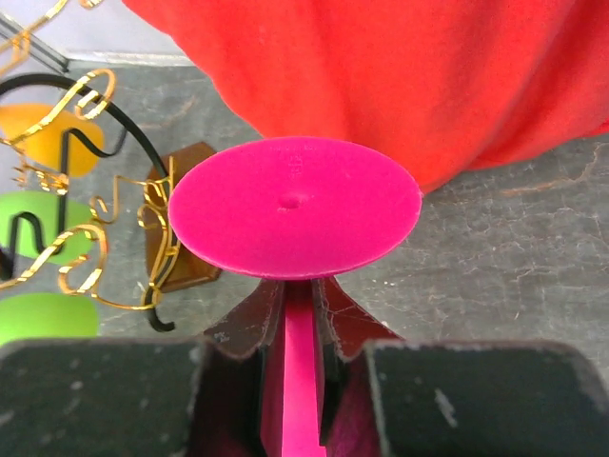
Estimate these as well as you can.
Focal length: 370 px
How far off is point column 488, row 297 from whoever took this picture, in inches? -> 15.4 in
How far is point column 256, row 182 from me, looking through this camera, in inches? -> 4.7 in
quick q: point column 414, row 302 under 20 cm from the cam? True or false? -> false
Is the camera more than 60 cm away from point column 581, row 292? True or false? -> false
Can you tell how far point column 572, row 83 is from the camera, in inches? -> 10.1 in
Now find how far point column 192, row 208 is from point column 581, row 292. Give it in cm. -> 40.5 cm
